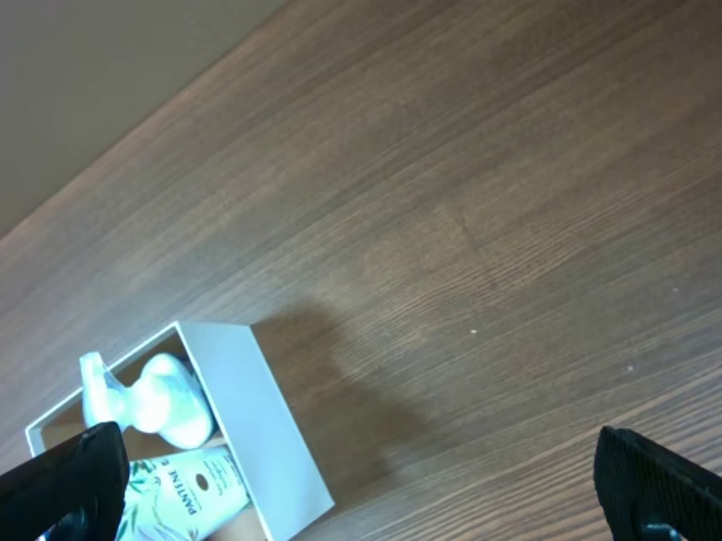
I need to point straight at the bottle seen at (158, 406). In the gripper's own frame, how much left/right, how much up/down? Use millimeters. left: 156mm, down: 165mm
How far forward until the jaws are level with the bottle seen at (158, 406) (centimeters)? 20.5cm
